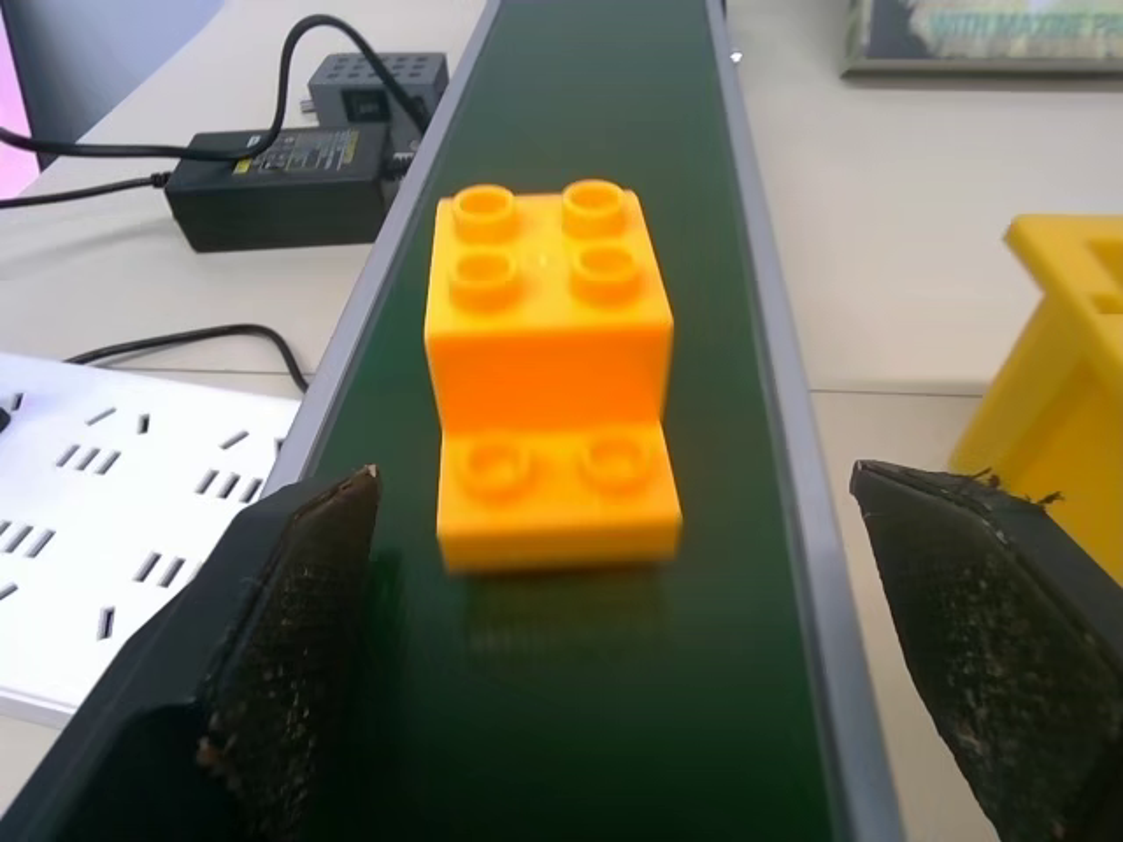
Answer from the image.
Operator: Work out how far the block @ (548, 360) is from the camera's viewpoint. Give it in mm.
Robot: The depth is 92 mm.
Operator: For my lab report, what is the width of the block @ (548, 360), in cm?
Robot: 3 cm or so.
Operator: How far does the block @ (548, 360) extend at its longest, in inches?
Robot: I'd say 2 in.
